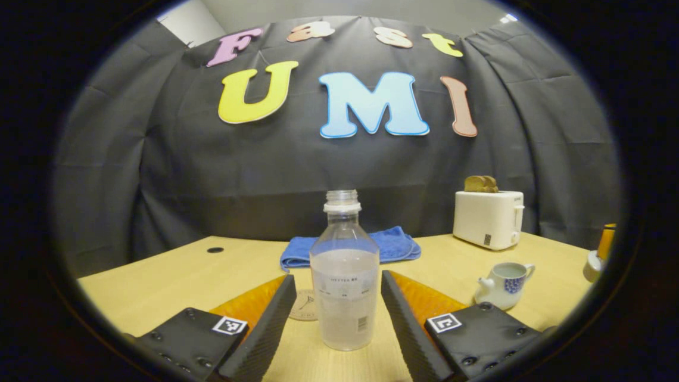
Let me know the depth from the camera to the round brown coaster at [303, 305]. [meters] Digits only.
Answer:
0.265
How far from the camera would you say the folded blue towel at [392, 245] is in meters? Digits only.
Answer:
0.478
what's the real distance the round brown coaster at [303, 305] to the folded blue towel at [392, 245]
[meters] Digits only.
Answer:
0.299
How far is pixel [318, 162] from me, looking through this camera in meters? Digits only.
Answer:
0.616
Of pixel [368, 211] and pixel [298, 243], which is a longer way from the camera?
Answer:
pixel [368, 211]
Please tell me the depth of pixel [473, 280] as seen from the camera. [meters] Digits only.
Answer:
0.273
